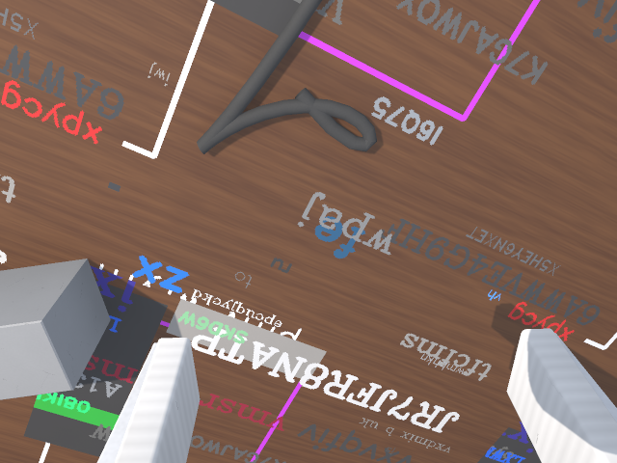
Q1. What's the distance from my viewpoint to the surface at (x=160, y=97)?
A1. approximately 0.228 m

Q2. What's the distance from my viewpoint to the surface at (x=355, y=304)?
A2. approximately 0.283 m

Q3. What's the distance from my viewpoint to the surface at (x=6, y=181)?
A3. approximately 0.242 m

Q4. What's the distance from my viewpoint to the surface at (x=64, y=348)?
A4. approximately 0.227 m

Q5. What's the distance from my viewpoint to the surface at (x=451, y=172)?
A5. approximately 0.250 m

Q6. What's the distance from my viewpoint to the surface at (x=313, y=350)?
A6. approximately 0.296 m

